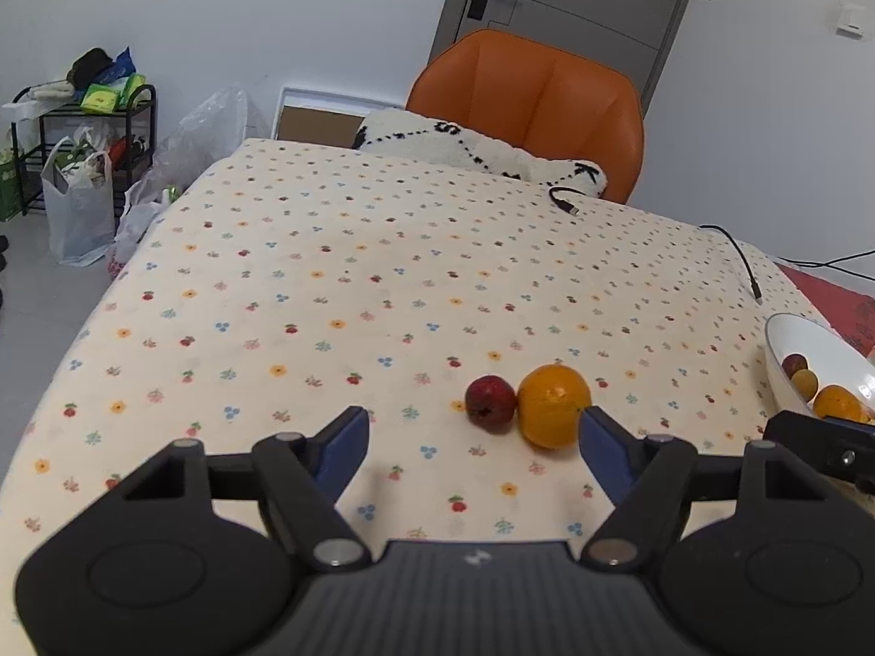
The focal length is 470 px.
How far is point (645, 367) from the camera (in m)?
0.298
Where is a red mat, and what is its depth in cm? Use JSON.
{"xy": [829, 293], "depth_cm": 62.0}
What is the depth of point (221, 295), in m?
0.238
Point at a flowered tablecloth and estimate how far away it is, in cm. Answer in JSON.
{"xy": [331, 287], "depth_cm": 27.4}
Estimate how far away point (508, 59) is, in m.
0.881
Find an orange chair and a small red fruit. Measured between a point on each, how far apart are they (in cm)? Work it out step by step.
Orange chair: pixel (539, 91), depth: about 90.3 cm
Small red fruit: pixel (490, 400), depth: about 21.2 cm
Gap in the image plane: about 50.2 cm
Depth gap = 90.3 - 21.2 = 69.1 cm
Straight-line distance = sqrt(gap in the image plane^2 + depth gap^2) = sqrt(50.2^2 + 69.1^2) = 85.4 cm
